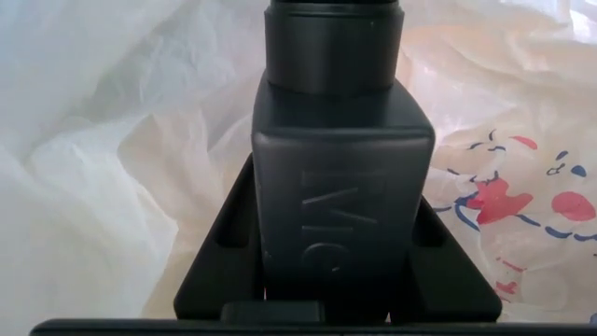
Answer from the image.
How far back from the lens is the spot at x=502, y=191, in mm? 171 millimetres
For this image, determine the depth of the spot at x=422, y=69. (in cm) 15.5 centimetres
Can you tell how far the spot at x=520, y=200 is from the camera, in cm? 16.8 centimetres
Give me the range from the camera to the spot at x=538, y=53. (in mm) 145 millimetres
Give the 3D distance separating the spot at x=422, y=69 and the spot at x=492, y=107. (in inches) 1.8 inches
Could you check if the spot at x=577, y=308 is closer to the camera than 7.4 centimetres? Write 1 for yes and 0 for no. 0
